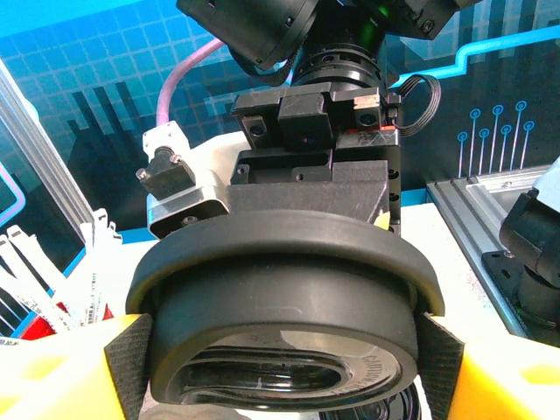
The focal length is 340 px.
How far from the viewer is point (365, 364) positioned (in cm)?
9.0

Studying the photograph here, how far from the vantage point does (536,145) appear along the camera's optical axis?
24.00 inches

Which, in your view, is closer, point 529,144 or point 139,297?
point 139,297

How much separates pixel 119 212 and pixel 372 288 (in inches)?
30.61

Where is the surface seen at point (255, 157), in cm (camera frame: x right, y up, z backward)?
(-1.0, 2.2, -14.1)

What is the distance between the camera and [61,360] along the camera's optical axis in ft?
0.225

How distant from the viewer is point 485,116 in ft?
1.926

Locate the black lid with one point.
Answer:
[280,324]

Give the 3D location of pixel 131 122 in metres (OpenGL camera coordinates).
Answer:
(-0.279, 0.165, -0.638)

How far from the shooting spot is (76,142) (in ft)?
2.187

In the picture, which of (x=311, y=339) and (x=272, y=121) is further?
(x=272, y=121)

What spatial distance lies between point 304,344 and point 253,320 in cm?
1.9

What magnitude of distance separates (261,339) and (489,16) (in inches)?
24.62

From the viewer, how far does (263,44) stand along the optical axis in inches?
6.99

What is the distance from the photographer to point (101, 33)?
556 mm

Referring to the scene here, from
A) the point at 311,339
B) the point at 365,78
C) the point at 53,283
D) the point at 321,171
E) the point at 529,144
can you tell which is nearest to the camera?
the point at 311,339

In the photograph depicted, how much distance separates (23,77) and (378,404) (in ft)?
2.451

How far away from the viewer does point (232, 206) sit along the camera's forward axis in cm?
12.3
